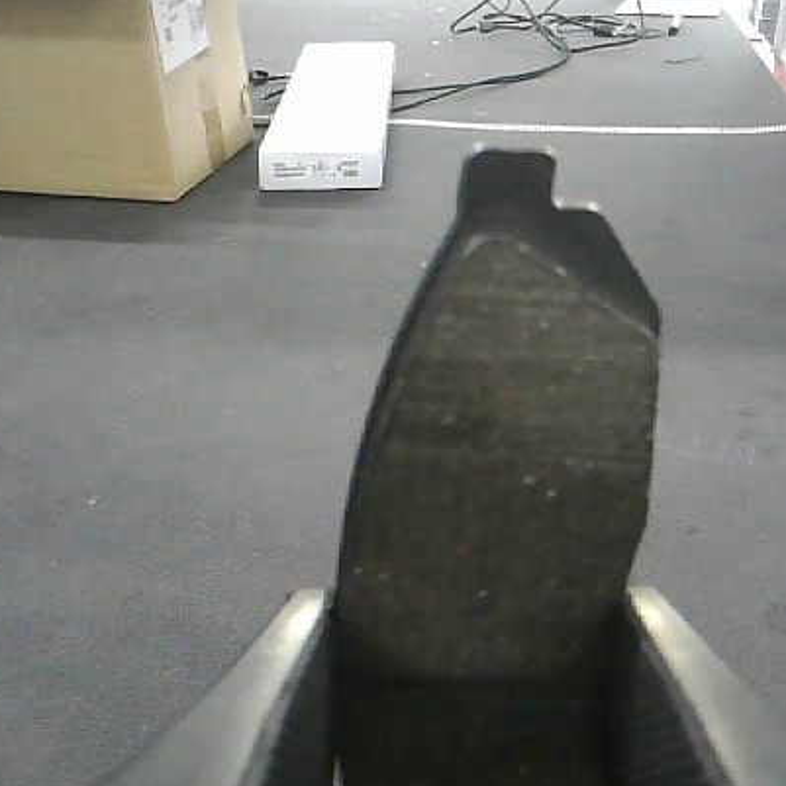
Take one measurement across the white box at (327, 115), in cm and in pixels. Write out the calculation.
Actual size ~ 13.6 cm
Opposite edges: (275, 115), (387, 115)
Size in pixels = 387 - 275 = 112 px
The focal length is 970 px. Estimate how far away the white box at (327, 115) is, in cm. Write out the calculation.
Distance from the camera = focal length * actual size / size in pixels = 970 * 13.6 / 112 = 117.8 cm
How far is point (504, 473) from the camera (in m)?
0.114
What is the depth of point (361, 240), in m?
0.980
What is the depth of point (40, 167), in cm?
107.0
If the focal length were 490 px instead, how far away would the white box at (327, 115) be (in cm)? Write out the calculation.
Distance from the camera = focal length * actual size / size in pixels = 490 * 13.6 / 112 = 59.5 cm
